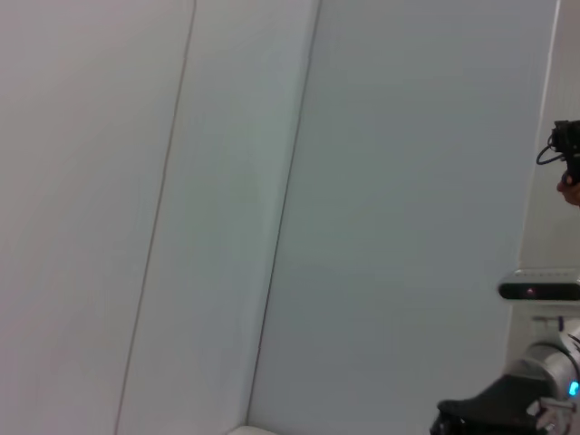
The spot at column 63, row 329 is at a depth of 48.9 cm.
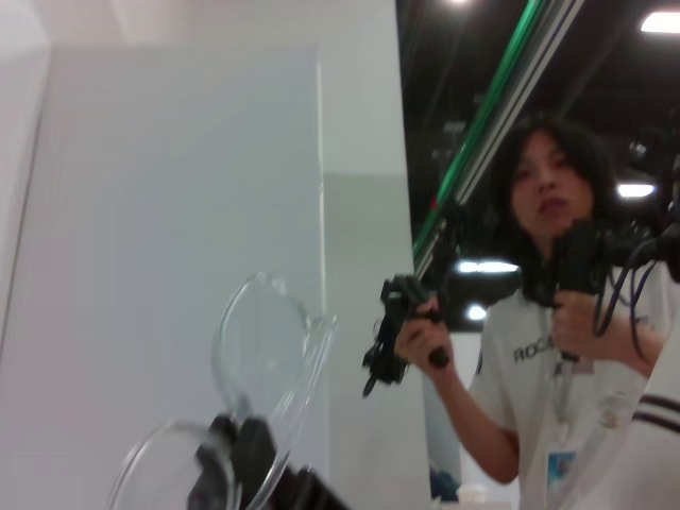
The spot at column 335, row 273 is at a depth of 192.9 cm.
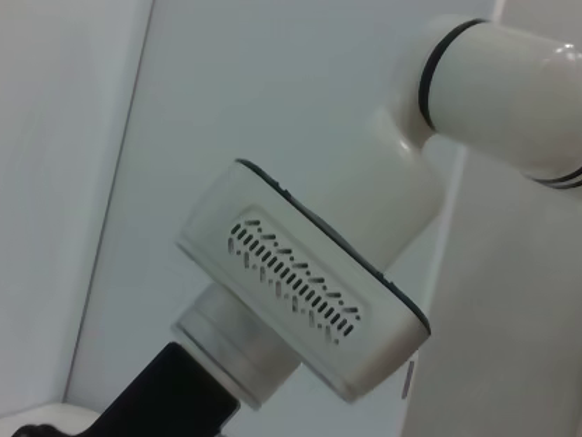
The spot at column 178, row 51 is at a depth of 100.5 cm.
